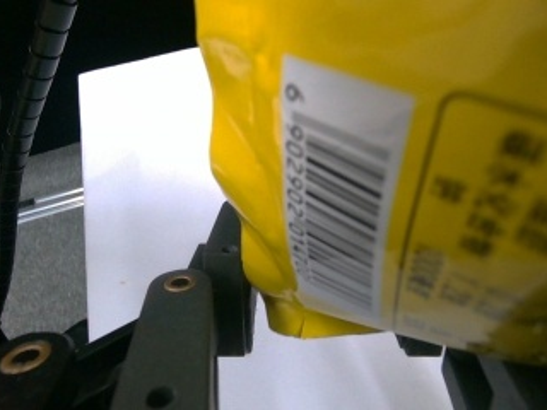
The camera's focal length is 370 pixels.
- Between the surface at (x=70, y=299) and the surface at (x=57, y=152), which is further from where the shot was taken? Answer in a sentence.
- Between the surface at (x=57, y=152) and the surface at (x=70, y=299), the object deeper in the scene is the surface at (x=57, y=152).
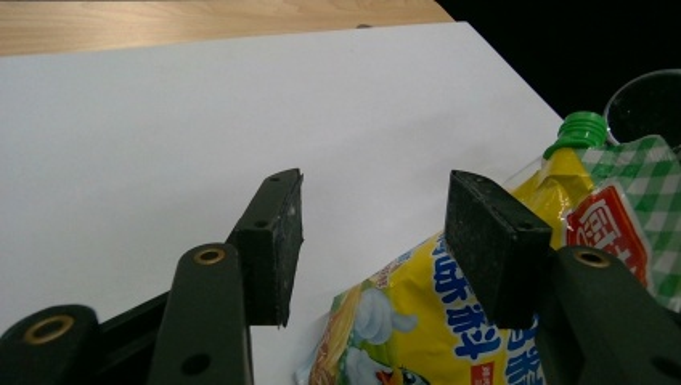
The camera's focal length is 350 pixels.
- Between the surface at (x=431, y=193) and the surface at (x=143, y=164), which is further from where the shot was taken? Answer in a sentence.
- Between the surface at (x=143, y=164) and the surface at (x=431, y=193), the object deeper in the scene is the surface at (x=431, y=193).
